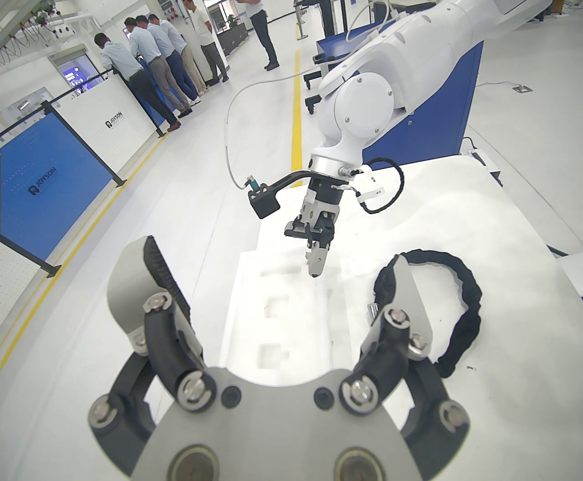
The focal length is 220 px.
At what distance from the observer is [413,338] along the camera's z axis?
0.264 ft

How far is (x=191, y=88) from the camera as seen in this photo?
4.302m

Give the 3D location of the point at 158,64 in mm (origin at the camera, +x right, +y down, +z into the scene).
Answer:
(-2058, -3053, 3489)

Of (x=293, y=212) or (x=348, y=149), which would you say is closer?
(x=348, y=149)

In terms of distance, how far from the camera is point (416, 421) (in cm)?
6.3

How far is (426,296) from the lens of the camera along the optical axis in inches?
15.14

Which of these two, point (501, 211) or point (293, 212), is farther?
point (293, 212)

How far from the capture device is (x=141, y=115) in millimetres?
3404

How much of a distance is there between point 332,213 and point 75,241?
3.251 metres

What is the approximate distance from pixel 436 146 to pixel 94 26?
6793 millimetres

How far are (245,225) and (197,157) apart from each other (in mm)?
1680

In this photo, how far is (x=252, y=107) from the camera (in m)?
3.262

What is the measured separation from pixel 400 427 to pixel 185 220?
1973 mm

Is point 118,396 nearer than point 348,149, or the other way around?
point 118,396

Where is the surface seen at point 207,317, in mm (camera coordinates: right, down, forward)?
(-413, 418, 1236)

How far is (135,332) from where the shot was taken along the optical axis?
3.10 inches

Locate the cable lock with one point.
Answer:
(473, 301)

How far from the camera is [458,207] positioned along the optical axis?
0.472 meters
